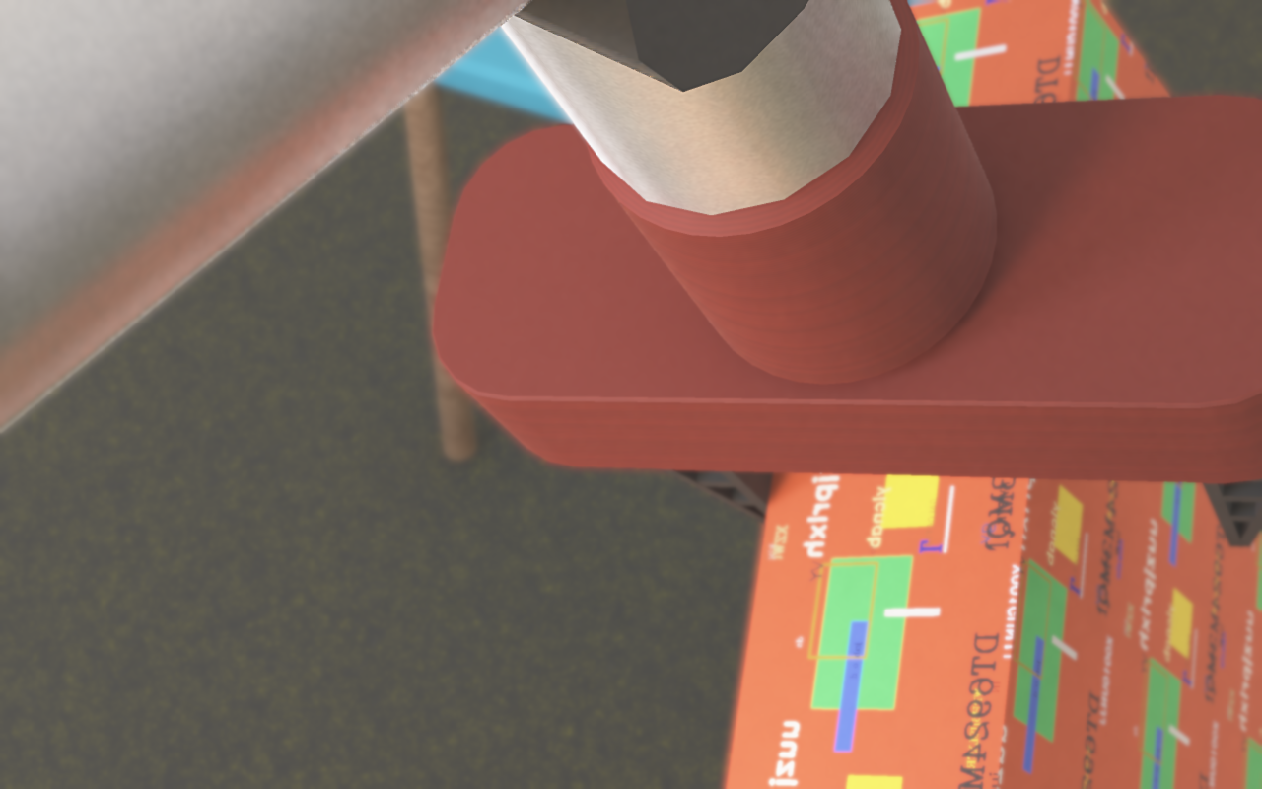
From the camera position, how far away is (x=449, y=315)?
358 mm

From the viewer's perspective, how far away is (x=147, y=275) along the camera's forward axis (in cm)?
15.6

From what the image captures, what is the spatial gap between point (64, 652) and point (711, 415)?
1.44 m

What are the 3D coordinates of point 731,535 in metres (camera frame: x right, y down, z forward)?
(0.083, 0.117, 1.755)

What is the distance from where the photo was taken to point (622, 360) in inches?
13.47

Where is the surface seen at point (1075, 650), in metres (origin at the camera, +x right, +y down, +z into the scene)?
(0.088, 0.050, 0.416)

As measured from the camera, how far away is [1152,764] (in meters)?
0.44

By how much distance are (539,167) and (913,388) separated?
3.24 inches

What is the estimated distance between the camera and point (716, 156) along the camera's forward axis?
26.7 cm

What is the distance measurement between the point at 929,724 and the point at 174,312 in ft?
5.27

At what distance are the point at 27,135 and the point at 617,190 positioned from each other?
15.6cm

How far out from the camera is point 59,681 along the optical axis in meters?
1.67

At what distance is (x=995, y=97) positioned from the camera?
44.5cm

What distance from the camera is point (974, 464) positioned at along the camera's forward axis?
33.9 centimetres

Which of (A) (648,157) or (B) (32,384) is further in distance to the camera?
(A) (648,157)

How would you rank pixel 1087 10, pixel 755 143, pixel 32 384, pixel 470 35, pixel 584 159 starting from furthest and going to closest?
1. pixel 1087 10
2. pixel 584 159
3. pixel 755 143
4. pixel 470 35
5. pixel 32 384

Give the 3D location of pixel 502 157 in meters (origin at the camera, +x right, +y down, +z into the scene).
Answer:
(-0.022, -0.041, 0.368)

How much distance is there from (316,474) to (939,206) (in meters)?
1.54

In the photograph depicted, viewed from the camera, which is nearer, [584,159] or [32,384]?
[32,384]

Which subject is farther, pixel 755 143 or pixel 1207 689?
pixel 1207 689

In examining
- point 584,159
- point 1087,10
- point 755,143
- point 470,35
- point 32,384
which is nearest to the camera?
point 32,384

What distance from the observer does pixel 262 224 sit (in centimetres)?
199.7

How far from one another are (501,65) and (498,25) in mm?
1255
